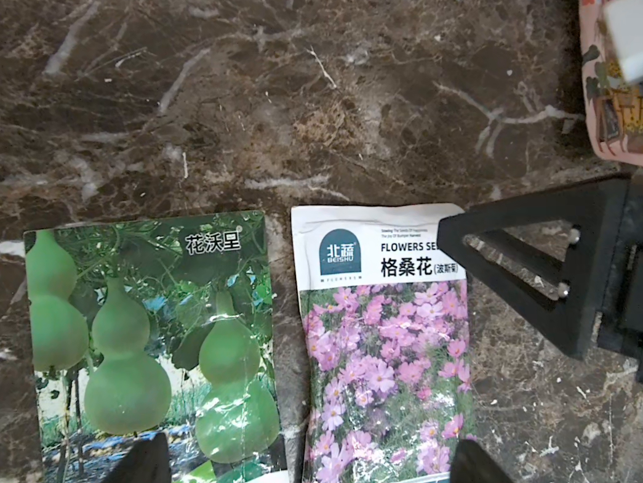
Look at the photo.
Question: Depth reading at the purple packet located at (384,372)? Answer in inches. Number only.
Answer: 9.4

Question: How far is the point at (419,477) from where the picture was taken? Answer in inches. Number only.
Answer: 9.6

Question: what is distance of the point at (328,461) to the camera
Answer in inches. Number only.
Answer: 8.9

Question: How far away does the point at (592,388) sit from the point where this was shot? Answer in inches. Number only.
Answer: 11.4

